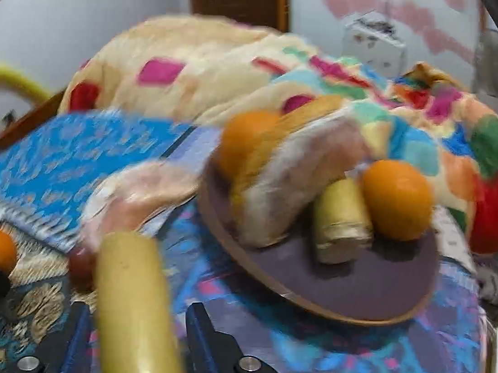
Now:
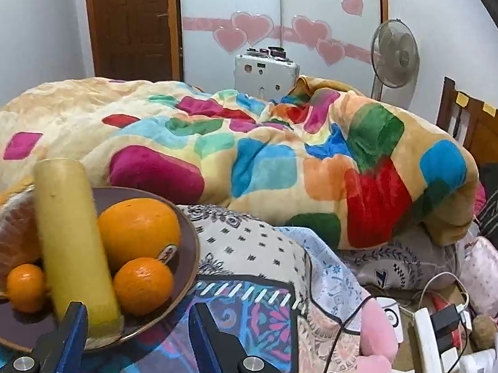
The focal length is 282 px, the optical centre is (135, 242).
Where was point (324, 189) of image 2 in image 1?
[459, 187]
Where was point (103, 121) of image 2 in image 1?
[254, 63]
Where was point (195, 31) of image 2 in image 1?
out of view
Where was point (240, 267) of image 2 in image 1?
[448, 250]
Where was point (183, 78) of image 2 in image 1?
[289, 35]
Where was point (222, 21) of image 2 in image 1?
out of view
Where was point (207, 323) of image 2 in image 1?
on the gripper
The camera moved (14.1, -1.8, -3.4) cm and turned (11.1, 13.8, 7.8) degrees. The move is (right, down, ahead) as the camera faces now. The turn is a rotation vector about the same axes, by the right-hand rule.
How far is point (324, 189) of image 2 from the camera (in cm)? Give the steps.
Match in image 1: (459, 187)
Lens distortion: too large to triangulate
Estimated depth ≈ 37.5 cm
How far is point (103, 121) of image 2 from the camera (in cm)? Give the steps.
Match in image 1: (254, 63)
Lens distortion: too large to triangulate
Estimated depth ≈ 57.0 cm
